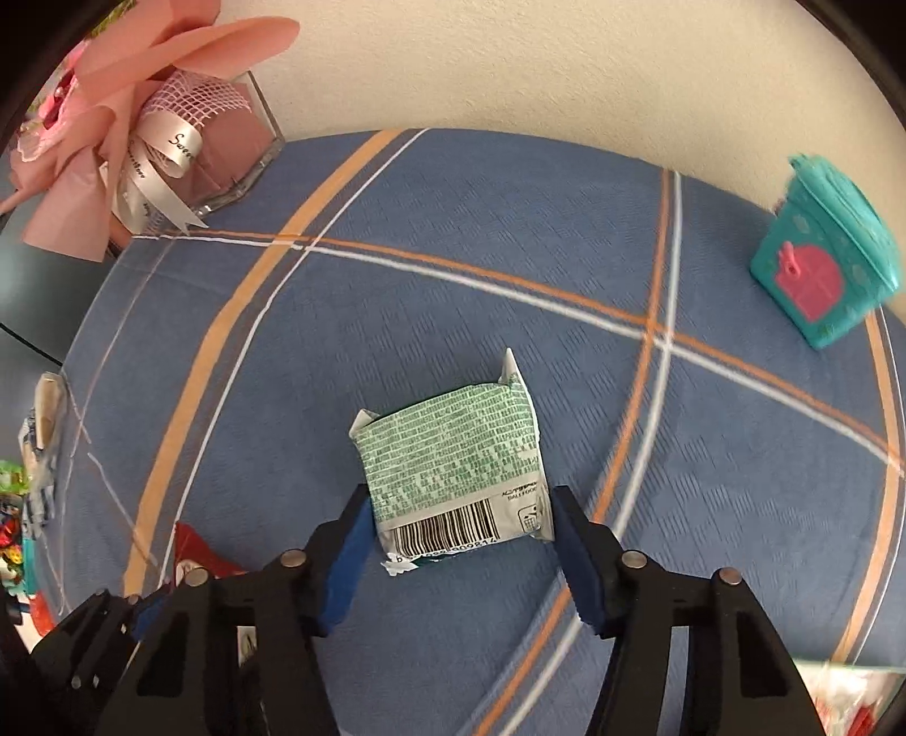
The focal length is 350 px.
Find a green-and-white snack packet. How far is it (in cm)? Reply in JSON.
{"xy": [458, 470], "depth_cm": 10.2}
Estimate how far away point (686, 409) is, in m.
0.120
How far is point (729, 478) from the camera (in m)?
0.108
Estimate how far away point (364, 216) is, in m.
0.184
